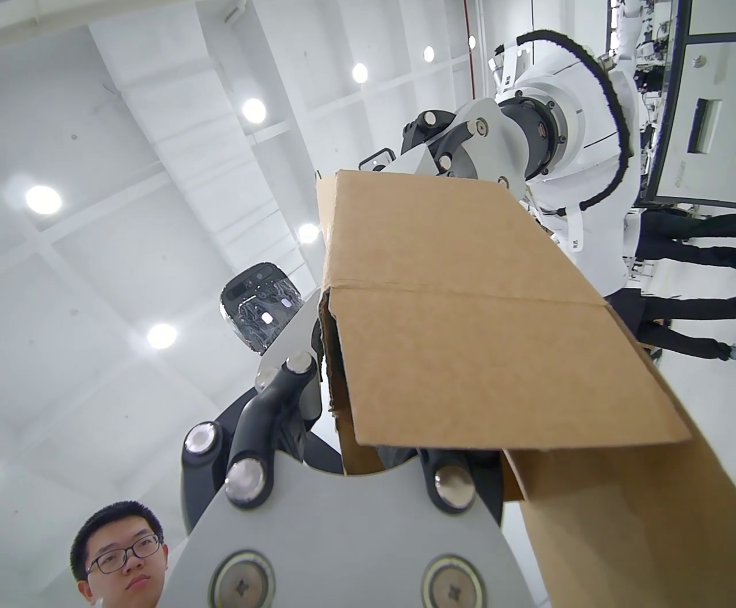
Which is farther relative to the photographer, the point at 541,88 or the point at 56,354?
the point at 56,354

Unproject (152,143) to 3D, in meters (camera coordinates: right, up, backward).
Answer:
(-1.966, 1.511, -2.651)

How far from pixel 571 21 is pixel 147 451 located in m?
9.247

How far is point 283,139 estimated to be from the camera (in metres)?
3.752

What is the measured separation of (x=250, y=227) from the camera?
3.370 meters

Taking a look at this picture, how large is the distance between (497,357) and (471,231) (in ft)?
0.177

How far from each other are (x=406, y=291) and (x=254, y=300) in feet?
1.675

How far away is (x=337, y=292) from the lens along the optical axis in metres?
0.076

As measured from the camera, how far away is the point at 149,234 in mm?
2787

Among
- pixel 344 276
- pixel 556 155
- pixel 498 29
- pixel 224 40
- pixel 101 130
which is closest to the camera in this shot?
pixel 344 276

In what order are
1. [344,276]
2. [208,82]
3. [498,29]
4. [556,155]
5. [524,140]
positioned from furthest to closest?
[498,29], [208,82], [556,155], [524,140], [344,276]

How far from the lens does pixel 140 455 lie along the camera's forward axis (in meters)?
3.074

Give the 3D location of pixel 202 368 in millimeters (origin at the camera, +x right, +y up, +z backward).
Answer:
(-1808, -884, -3348)

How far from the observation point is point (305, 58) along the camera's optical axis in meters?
3.727

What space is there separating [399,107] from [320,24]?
169.5cm

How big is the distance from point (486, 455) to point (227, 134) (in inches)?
150.45

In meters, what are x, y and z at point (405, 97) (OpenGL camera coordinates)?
(0.943, 3.502, -4.704)

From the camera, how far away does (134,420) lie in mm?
2983

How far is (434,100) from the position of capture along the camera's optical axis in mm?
5103

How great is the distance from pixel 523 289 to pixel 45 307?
3.608 meters

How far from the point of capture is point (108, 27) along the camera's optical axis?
2236mm

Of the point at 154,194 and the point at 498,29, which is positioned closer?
the point at 154,194

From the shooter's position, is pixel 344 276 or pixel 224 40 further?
pixel 224 40
